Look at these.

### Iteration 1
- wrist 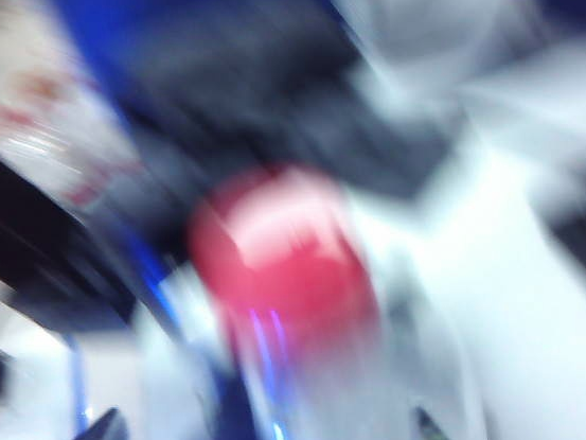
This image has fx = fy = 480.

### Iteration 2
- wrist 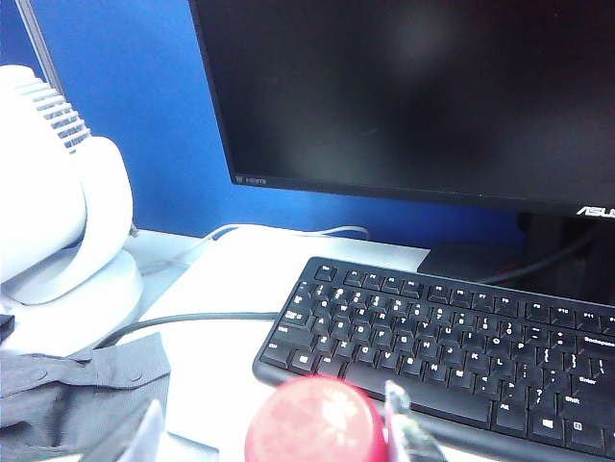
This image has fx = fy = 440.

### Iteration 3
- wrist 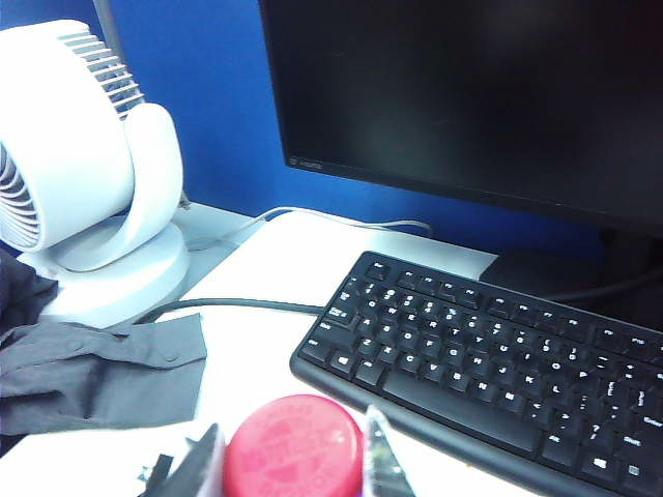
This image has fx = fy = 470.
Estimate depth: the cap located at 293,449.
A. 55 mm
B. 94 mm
B.
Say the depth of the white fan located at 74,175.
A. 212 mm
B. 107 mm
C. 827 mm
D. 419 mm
D.
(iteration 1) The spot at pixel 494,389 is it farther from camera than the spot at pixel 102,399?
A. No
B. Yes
A.
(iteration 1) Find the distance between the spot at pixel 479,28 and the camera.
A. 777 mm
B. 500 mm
B.
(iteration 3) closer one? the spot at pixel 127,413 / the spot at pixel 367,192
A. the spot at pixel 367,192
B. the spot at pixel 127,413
B.
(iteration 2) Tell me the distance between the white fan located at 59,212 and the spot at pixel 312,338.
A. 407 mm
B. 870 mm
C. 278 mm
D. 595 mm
C.
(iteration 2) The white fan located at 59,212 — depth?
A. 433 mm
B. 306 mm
A.
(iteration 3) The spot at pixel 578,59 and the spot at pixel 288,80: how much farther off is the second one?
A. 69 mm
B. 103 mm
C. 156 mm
B.
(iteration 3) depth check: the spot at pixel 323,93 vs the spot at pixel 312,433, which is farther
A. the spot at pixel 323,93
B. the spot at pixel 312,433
A.
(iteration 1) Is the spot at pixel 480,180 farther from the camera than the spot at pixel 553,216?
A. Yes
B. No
A.
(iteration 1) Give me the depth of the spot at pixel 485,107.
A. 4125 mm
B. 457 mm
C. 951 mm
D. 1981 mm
B.
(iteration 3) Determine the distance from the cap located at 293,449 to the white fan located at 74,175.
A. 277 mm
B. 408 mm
B.
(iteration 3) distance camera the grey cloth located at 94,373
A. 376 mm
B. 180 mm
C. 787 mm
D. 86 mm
A.
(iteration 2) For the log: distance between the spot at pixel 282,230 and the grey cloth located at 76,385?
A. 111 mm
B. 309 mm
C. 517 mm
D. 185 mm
B.
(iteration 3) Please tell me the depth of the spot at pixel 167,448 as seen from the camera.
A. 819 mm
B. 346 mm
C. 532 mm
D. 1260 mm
B.
